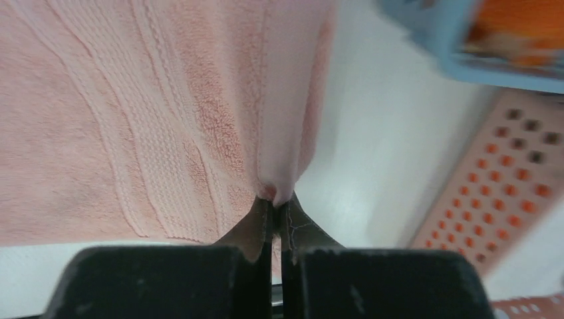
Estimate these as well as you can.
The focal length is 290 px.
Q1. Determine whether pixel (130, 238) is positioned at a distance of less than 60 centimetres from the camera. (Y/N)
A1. Y

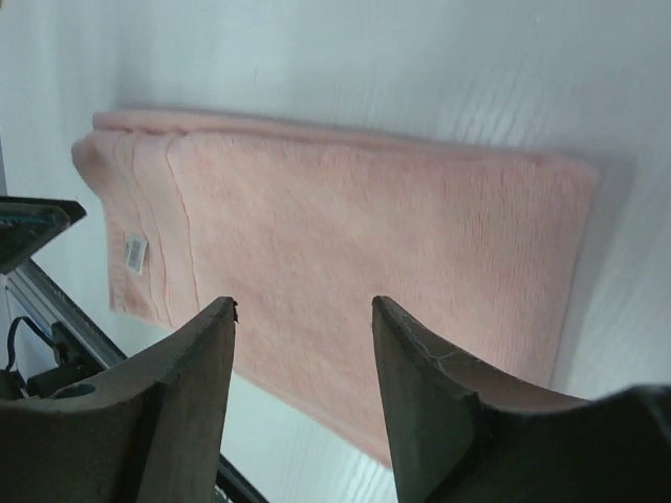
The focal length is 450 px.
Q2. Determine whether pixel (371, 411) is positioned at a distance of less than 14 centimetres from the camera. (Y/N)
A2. N

